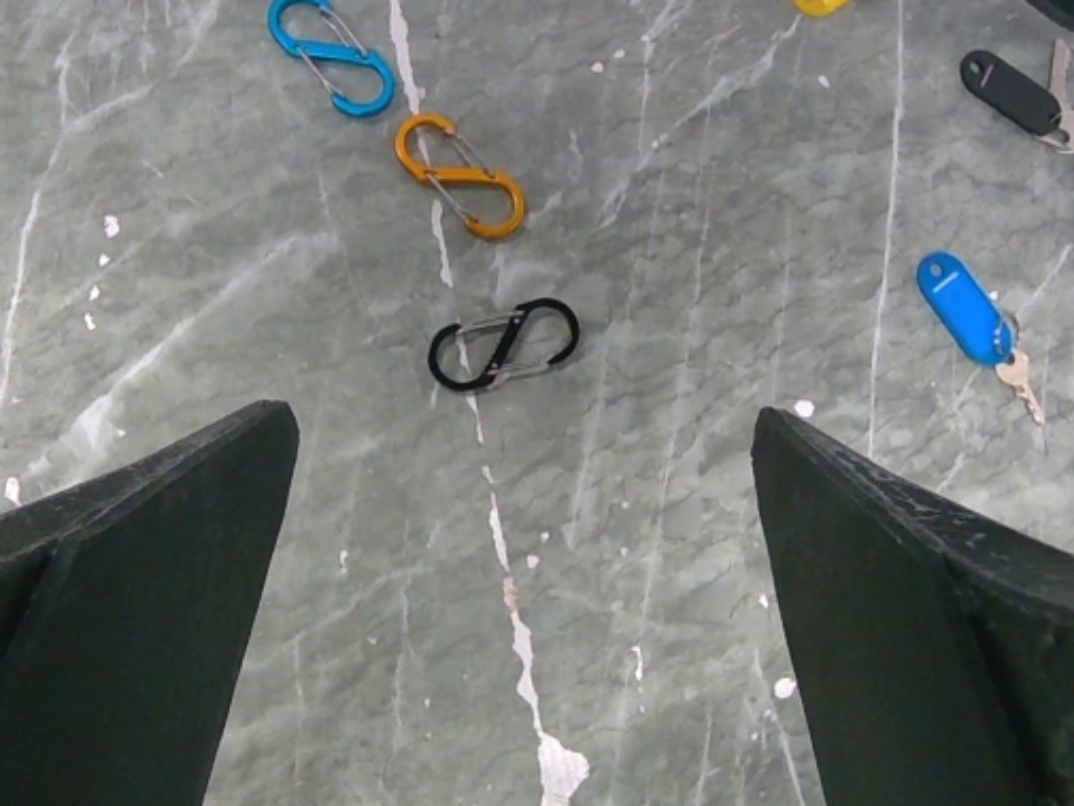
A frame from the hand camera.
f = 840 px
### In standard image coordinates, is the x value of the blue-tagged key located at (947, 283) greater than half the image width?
yes

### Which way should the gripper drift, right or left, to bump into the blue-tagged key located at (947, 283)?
right

